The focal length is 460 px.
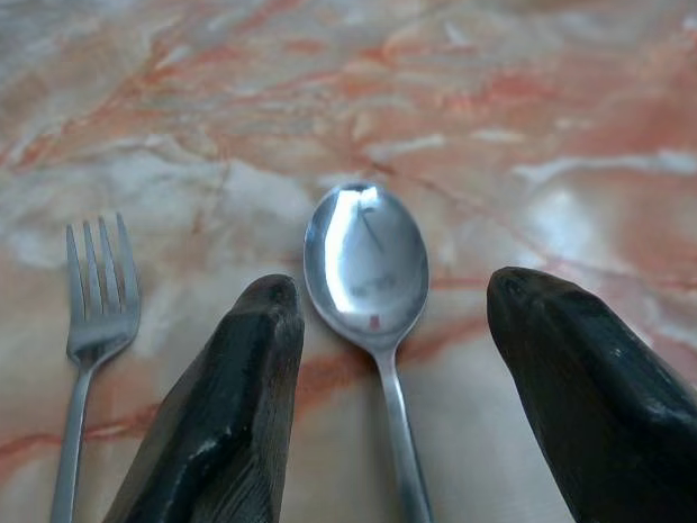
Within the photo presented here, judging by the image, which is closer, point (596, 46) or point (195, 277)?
point (195, 277)

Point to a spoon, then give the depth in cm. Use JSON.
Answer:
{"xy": [372, 294], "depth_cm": 14.8}

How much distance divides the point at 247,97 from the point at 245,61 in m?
0.043

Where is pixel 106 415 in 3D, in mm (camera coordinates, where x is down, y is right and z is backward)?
(46, -73, -134)

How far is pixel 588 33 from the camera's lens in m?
0.252

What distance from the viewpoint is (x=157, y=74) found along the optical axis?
0.271m

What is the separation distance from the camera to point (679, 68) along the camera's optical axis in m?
0.222

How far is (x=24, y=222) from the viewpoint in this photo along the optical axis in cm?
19.5

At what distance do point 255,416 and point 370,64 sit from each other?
23.4cm

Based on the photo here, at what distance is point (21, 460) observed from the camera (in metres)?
0.128

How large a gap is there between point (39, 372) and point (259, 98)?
166 mm

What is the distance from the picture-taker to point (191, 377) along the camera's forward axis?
6.7 cm

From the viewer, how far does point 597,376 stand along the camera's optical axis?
0.063m

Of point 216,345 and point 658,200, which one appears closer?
point 216,345

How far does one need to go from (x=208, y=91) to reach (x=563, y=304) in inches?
9.26

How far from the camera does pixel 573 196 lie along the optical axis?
0.174 metres

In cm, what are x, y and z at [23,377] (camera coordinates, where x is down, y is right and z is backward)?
(3.8, -10.6, -14.5)

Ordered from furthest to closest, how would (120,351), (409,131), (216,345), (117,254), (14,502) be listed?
(409,131) > (117,254) > (120,351) > (14,502) > (216,345)
